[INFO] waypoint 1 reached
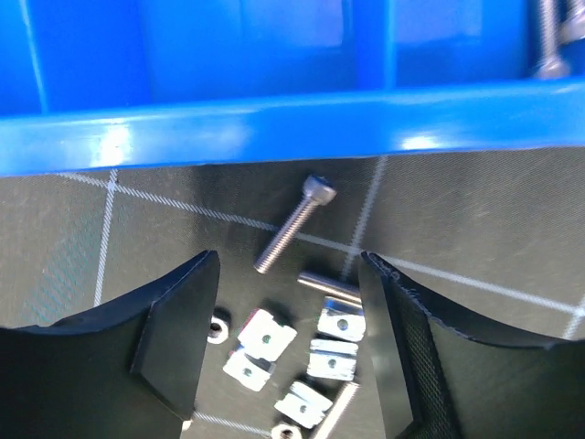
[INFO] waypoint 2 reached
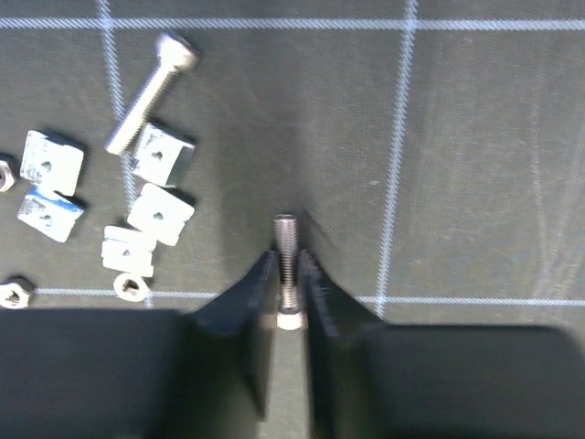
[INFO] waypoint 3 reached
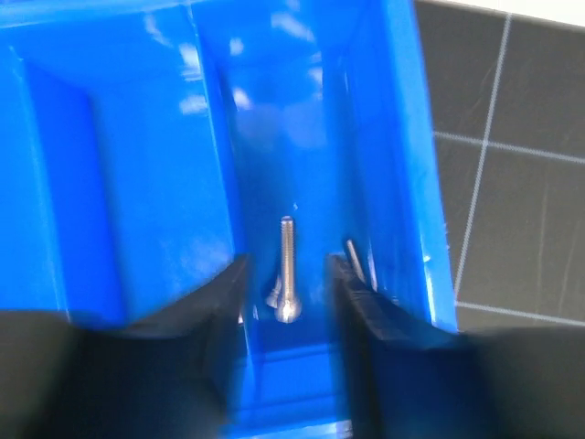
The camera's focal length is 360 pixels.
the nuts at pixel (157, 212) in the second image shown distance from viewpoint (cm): 14.1
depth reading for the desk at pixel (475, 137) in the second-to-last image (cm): 13.3
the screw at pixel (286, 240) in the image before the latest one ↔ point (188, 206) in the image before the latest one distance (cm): 4.1
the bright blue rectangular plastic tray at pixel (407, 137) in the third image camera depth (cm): 14.8
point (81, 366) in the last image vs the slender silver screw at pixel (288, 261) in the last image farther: slender silver screw at pixel (288, 261) in the last image
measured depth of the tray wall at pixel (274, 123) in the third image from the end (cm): 6.1
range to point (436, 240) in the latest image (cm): 14.9
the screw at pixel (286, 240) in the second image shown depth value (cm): 14.5
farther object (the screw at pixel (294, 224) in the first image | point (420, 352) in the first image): screw at pixel (294, 224) in the first image
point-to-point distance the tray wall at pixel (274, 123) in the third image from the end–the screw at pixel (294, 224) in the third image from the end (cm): 9.4
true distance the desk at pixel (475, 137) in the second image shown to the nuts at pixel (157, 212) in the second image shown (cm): 12.5
